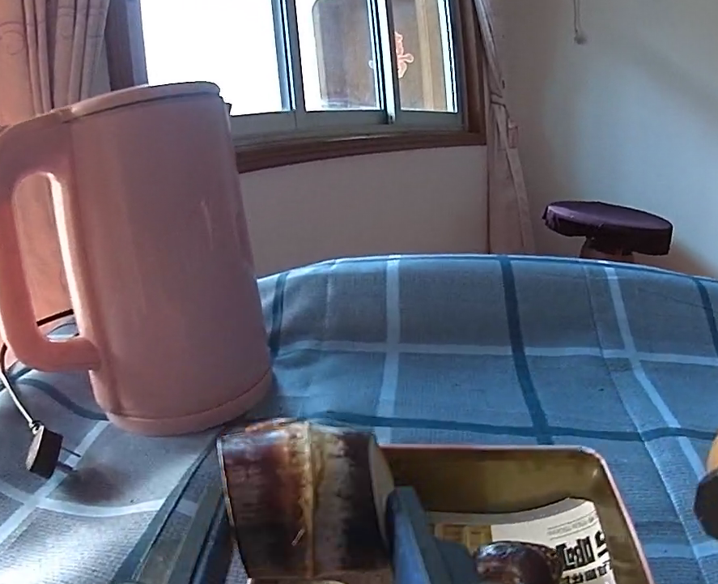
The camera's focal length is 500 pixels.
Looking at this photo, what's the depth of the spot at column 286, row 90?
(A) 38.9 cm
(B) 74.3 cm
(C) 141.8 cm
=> (C) 141.8 cm
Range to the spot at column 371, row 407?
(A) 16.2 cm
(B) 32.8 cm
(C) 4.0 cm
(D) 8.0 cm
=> (B) 32.8 cm
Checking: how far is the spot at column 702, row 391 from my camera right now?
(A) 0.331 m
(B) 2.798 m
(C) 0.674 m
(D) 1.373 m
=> (A) 0.331 m
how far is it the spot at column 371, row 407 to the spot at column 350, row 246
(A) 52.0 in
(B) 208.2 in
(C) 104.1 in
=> (A) 52.0 in
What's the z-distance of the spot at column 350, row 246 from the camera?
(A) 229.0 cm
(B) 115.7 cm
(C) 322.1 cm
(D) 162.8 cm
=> (D) 162.8 cm
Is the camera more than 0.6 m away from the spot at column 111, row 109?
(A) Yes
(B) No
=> (B) No
